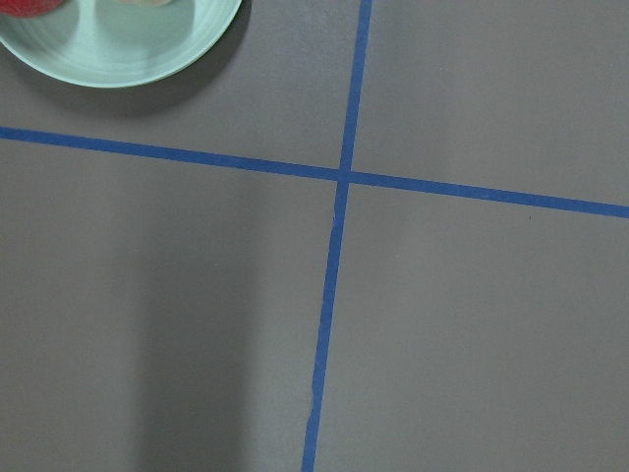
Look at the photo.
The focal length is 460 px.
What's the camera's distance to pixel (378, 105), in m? approximately 0.397 m
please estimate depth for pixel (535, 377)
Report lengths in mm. approximately 391 mm
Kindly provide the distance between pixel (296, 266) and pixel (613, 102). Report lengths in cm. approximately 31.7 cm
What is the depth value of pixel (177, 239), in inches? approximately 15.2 in
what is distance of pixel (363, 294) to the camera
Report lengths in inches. approximately 15.3 in
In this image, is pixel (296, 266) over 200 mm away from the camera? yes
